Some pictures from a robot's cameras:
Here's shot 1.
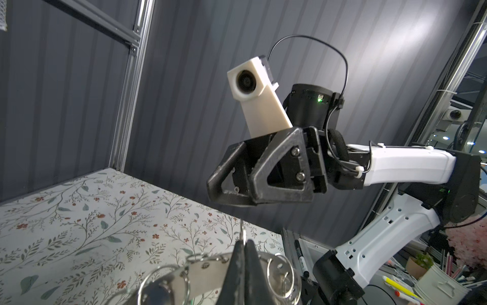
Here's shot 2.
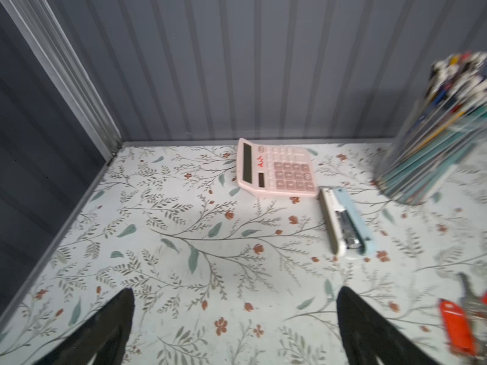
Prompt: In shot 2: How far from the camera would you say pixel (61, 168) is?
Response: Roughly 15.9 inches

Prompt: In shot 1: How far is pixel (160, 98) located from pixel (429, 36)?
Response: Roughly 36.4 inches

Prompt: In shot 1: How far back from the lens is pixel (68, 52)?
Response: Roughly 17.2 inches

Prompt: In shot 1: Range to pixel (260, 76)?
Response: Roughly 6.5 inches

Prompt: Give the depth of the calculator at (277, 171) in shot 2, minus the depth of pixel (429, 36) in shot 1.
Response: -6.4 inches

